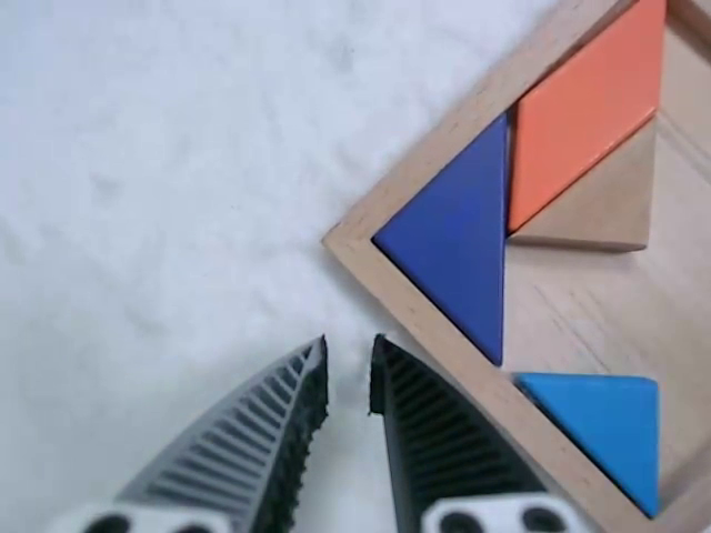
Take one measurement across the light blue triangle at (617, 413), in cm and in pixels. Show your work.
Actual size ≈ 2.5 cm
Edges: (582, 449), (652, 379)
Size in pixels = √((652 − 582)² + (449 − 379)²) = 99 px
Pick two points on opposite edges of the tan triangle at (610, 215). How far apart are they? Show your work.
Actual size ≈ 2.3 cm
Edges: (580, 178), (638, 249)
Size in pixels = √((638 − 580)² + (249 − 178)²) = 92 px
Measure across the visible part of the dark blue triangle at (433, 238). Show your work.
Actual size ≈ 3.3 cm
Edges: (374, 237), (503, 240)
Size in pixels = √((503 − 374)² + (240 − 237)²) = 129 px
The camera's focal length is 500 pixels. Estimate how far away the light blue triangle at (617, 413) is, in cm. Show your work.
Depth = focal length × actual size ÷ size in pixels = 500 × 2.5 ÷ 99 = 12.6 cm
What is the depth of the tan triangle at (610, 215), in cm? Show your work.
Depth = focal length × actual size ÷ size in pixels = 500 × 2.3 ÷ 92 = 12.5 cm
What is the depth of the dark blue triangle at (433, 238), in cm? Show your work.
Depth = focal length × actual size ÷ size in pixels = 500 × 3.3 ÷ 129 = 12.8 cm
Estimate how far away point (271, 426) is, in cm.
9.7
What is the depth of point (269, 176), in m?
0.14
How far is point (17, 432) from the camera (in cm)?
15.0
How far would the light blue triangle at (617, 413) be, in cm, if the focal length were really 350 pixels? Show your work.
Depth = focal length × actual size ÷ size in pixels = 350 × 2.5 ÷ 99 = 8.8 cm
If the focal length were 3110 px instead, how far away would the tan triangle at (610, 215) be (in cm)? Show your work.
Depth = focal length × actual size ÷ size in pixels = 3110 × 2.3 ÷ 92 = 77.7 cm
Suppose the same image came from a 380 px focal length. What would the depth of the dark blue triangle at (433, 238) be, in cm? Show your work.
Depth = focal length × actual size ÷ size in pixels = 380 × 3.3 ÷ 129 = 9.7 cm
